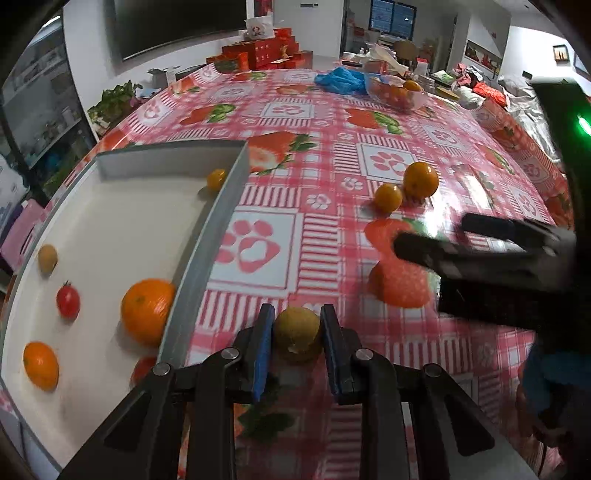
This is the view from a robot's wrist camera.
From the viewpoint of this photo, the spot at (150, 159) is 18.8 cm away.
The spot at (338, 127) and the spot at (329, 153) differ in depth, and the closer of them is the spot at (329, 153).
The depth at the spot at (184, 391) is 6.1 cm.
The distance from the spot at (333, 406) to the spot at (266, 397) is 3.6 cm.
The depth at the spot at (333, 406) is 10.1 cm.
The distance between the lens and the spot at (266, 397) is 10.3 cm.
The depth of the spot at (323, 232) is 16.4 cm.
